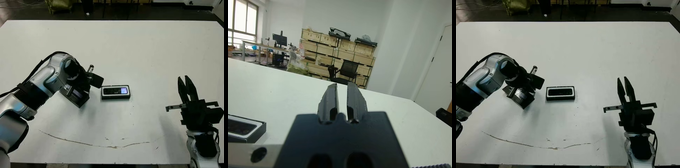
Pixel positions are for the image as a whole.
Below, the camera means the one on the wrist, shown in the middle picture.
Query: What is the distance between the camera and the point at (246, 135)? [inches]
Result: Around 6.2 inches.
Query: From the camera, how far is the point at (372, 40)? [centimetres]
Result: 293.0 centimetres or so.
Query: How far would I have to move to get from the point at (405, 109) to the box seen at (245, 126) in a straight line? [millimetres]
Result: Somewhere around 622 millimetres.
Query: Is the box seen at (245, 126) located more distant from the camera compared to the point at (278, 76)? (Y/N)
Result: N
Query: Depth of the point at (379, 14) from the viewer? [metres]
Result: Roughly 2.791 metres.
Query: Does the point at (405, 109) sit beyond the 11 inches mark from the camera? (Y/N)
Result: Y
